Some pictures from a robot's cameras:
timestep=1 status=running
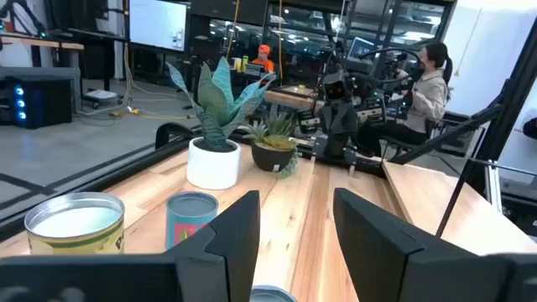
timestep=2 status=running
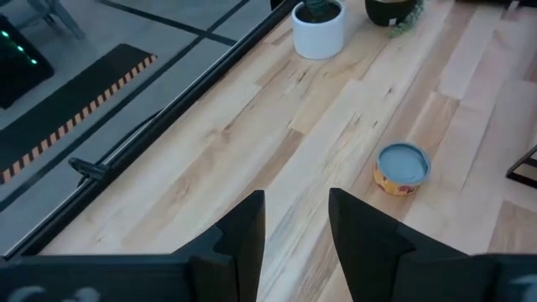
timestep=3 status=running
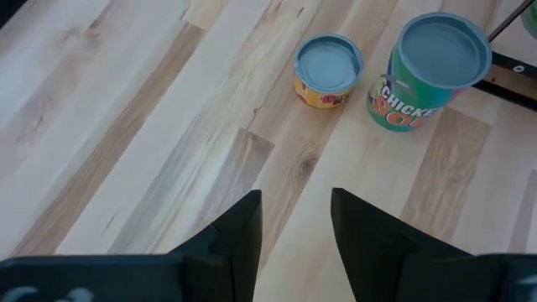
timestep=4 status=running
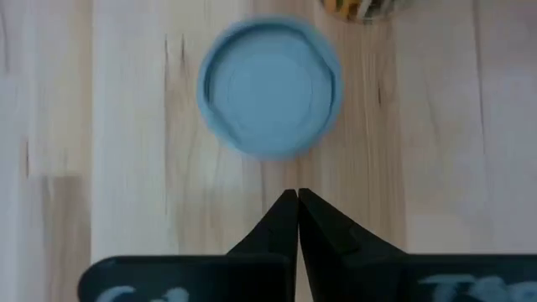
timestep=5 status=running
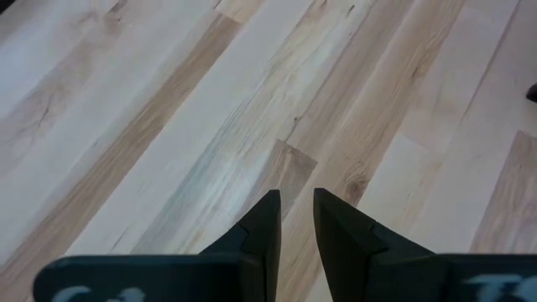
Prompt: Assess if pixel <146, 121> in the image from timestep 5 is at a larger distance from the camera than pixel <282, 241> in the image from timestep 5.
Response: yes

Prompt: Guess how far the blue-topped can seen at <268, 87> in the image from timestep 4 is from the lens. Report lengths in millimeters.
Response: 123 mm

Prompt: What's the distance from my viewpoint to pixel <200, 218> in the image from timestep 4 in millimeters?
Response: 150 mm

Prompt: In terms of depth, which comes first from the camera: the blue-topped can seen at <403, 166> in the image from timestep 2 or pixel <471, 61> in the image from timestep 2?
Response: the blue-topped can seen at <403, 166> in the image from timestep 2

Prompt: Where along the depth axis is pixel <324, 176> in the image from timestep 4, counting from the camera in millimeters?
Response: 148 mm

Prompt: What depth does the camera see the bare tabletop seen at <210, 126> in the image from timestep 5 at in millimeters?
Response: 240 mm

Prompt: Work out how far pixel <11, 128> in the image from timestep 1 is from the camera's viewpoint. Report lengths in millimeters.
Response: 2784 mm

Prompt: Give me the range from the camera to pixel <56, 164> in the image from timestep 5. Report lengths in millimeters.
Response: 233 mm

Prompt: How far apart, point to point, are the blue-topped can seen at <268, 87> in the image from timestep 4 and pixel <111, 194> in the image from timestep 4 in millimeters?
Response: 109 mm

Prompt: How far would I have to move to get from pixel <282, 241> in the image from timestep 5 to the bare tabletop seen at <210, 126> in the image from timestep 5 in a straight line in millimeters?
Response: 116 mm

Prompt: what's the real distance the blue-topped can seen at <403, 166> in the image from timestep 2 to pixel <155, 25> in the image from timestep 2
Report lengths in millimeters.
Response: 2748 mm

